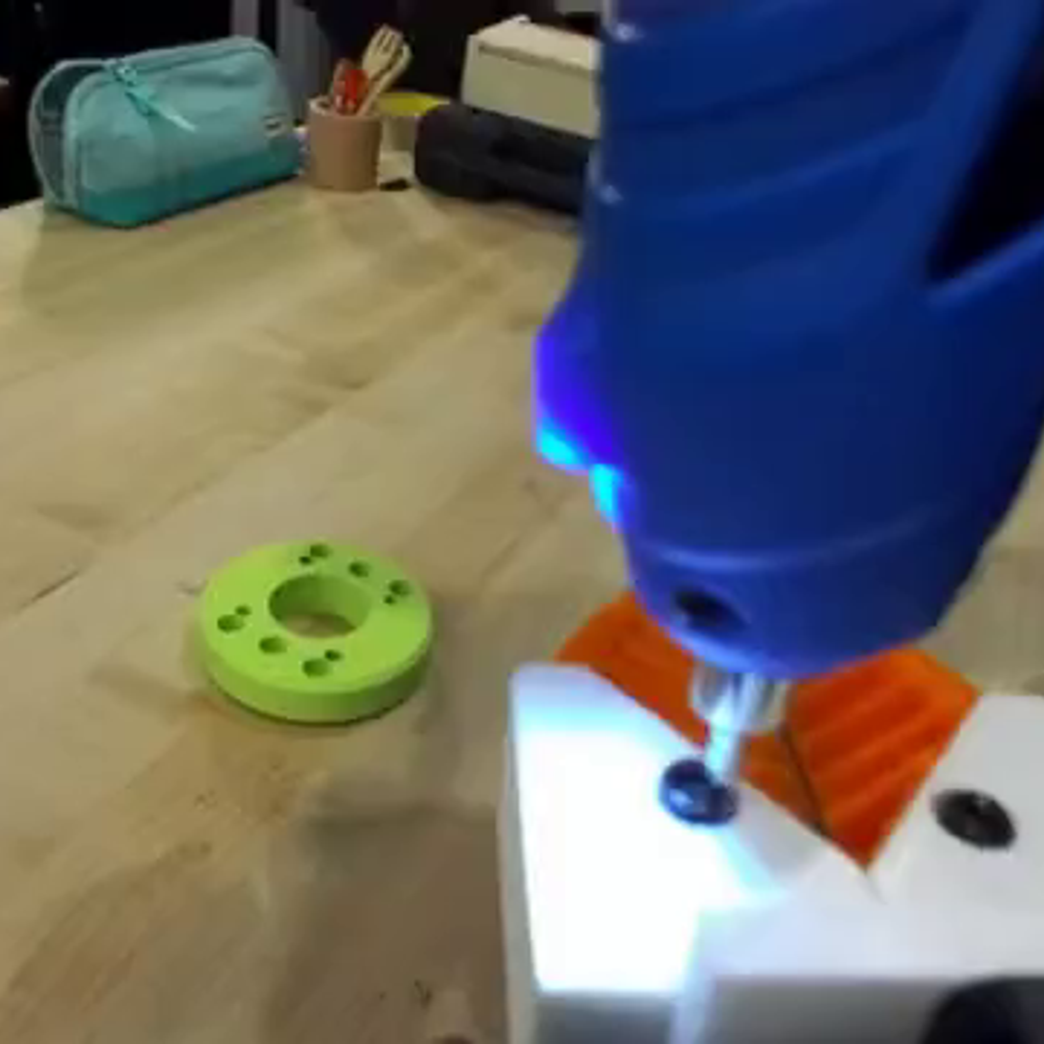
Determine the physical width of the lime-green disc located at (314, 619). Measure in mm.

Approx. 87 millimeters

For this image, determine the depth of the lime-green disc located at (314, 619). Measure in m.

Approx. 0.423 meters

